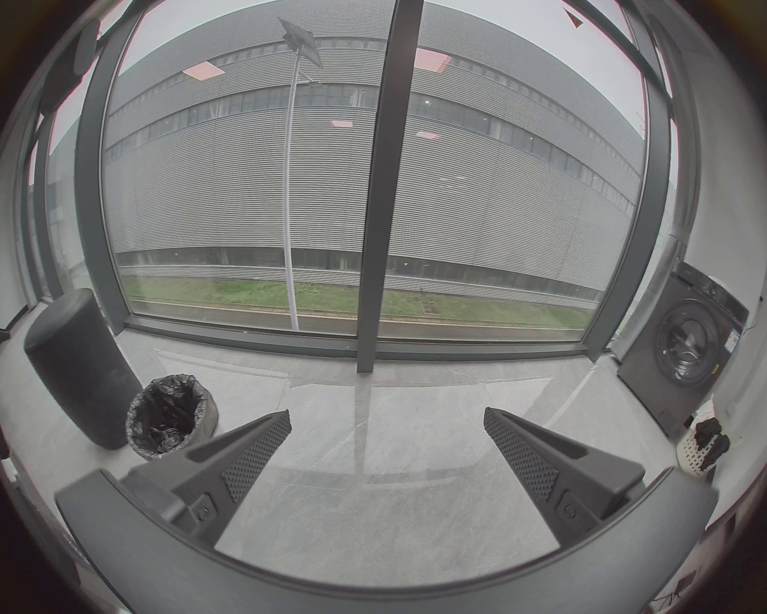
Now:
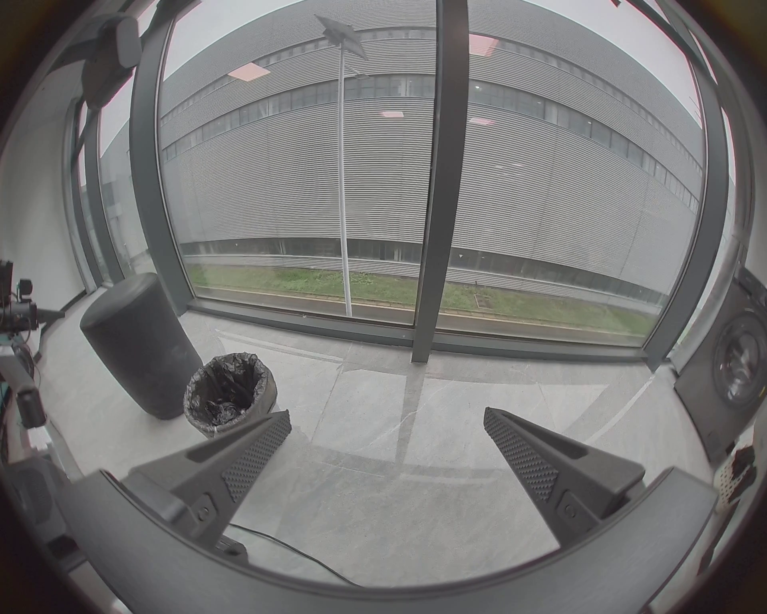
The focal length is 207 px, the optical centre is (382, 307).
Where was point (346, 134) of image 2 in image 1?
[294, 141]
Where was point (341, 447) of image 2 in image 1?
[293, 464]
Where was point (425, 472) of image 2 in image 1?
[380, 482]
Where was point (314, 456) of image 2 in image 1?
[266, 476]
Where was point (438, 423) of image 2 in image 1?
[389, 431]
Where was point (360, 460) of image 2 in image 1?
[314, 476]
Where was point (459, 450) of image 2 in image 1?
[412, 456]
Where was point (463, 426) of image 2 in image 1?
[415, 432]
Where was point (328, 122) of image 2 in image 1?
[277, 128]
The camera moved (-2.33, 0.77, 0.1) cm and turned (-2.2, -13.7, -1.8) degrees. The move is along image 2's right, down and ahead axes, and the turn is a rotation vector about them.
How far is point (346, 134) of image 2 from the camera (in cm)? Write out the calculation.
Match in image 1: (294, 141)
Lens distortion: too large to triangulate
Depth ~ 54.1 cm
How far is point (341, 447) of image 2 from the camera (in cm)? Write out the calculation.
Match in image 1: (293, 464)
Lens distortion: too large to triangulate
Depth ~ 52.0 cm
